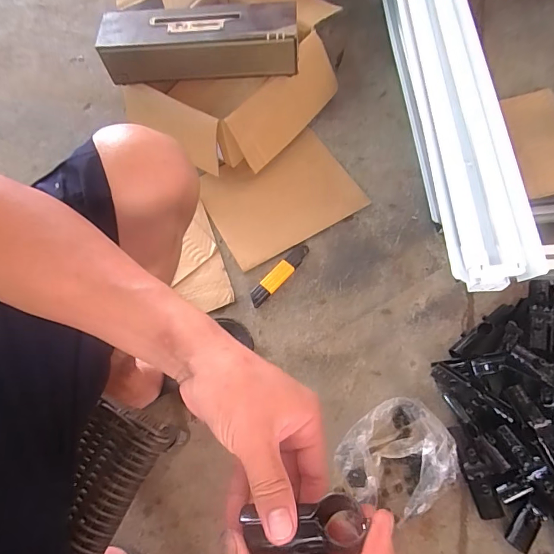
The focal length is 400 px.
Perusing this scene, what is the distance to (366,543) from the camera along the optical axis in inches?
9.20

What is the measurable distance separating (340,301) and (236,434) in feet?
1.711

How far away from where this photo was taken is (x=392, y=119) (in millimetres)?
939

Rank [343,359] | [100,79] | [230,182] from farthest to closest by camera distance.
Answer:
[100,79], [230,182], [343,359]

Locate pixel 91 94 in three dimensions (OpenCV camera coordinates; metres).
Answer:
(-0.474, -0.466, 1.026)

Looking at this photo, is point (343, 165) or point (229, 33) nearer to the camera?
point (229, 33)

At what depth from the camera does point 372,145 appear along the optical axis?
2.948 feet

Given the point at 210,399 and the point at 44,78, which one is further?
the point at 44,78

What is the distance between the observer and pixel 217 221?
839 mm

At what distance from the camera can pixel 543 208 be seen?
76.7 cm

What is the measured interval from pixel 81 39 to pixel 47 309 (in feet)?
3.882

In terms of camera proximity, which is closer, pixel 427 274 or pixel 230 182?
pixel 427 274

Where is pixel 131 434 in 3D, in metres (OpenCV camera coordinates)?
(-0.176, 0.191, 0.489)

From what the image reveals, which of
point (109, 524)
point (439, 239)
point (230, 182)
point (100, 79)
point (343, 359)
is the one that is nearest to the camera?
point (109, 524)

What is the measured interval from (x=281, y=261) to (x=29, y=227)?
519 mm

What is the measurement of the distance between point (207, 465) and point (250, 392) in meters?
0.466

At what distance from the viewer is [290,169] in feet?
2.879

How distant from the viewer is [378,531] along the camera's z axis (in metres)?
0.237

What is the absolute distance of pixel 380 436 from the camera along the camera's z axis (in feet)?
2.137

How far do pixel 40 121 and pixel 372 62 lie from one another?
0.853 meters

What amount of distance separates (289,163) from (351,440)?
573mm

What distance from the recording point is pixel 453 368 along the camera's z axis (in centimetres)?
66.6

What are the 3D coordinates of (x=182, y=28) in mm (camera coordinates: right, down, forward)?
(-183, -479, 777)
